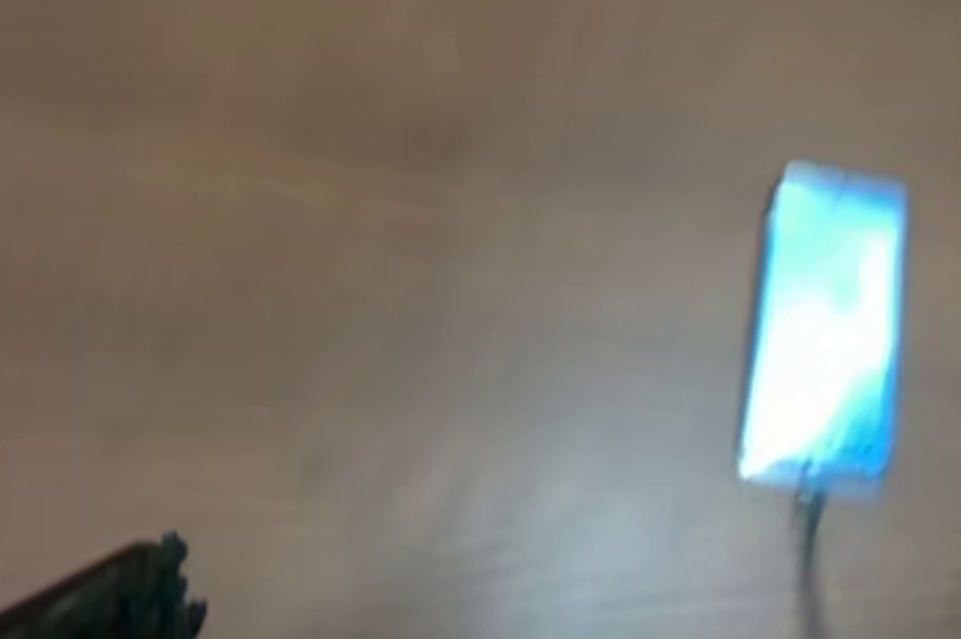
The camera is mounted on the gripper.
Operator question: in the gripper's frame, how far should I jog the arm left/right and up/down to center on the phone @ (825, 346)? Right: 0.117 meters / down: 0.161 meters
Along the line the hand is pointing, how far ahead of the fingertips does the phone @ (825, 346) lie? Roughly 0.331 meters
